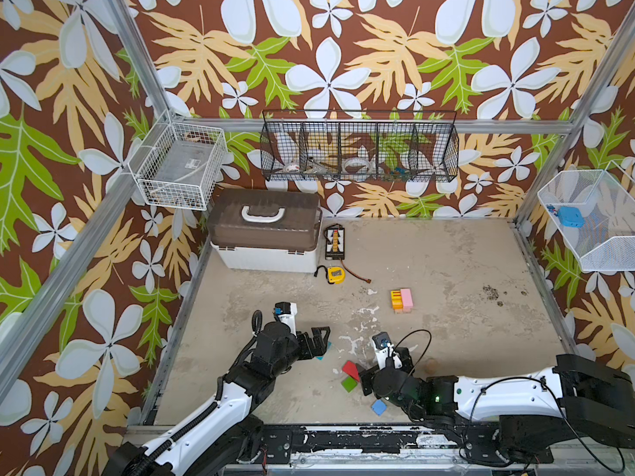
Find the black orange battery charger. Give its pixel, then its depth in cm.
(334, 241), 114.2 cm
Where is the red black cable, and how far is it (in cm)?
(367, 280), 105.1 cm
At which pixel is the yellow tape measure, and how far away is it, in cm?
(336, 275), 104.4 cm
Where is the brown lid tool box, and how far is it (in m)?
(265, 241), 0.973 m
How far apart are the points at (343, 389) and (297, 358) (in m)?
0.184
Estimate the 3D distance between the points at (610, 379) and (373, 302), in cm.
62.6
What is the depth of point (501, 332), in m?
0.945
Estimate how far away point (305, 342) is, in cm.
74.9
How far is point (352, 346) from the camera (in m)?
0.915
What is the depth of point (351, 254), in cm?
112.3
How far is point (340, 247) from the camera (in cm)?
112.4
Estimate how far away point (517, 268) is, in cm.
110.0
